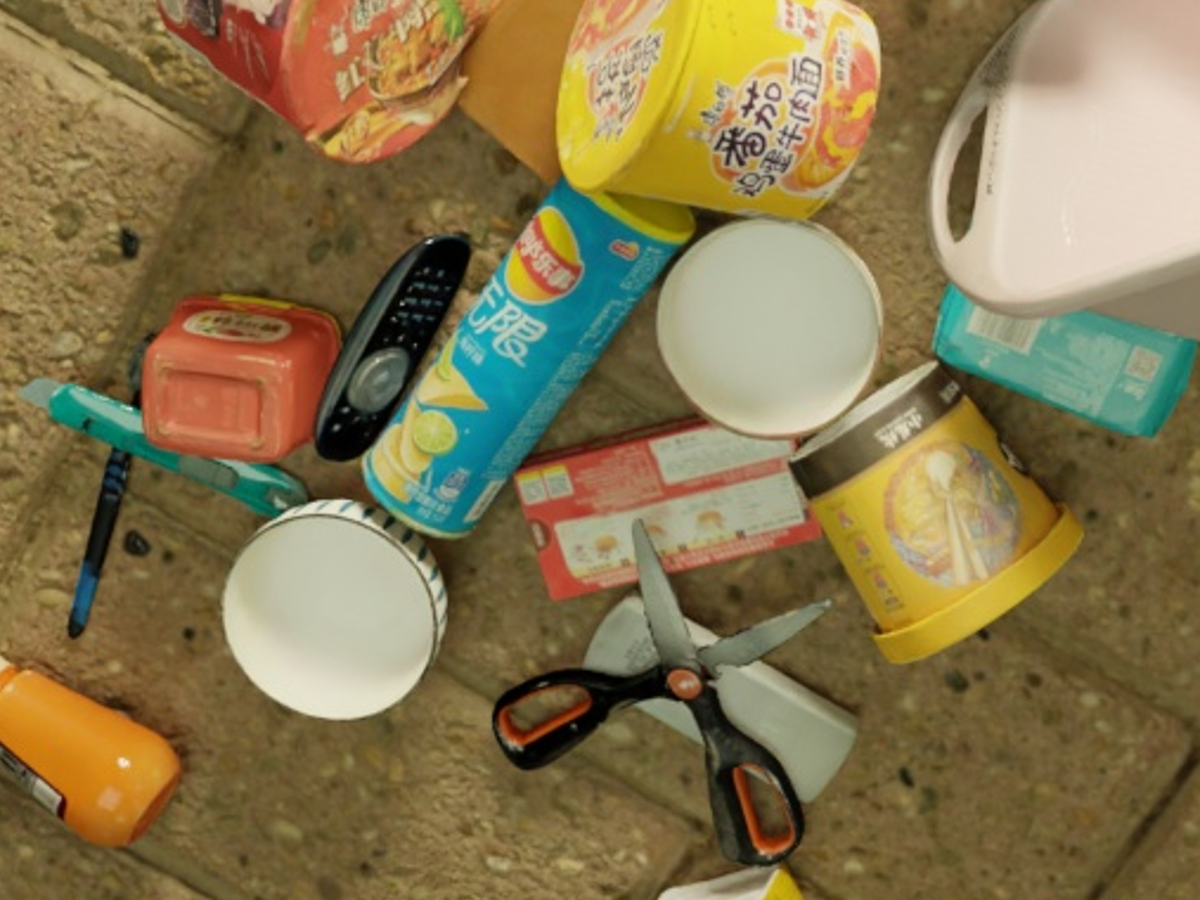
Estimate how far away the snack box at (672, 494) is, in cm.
114.4
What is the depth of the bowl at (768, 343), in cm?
109.4
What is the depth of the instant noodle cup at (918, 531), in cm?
108.8
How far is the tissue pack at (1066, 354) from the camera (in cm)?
108.3
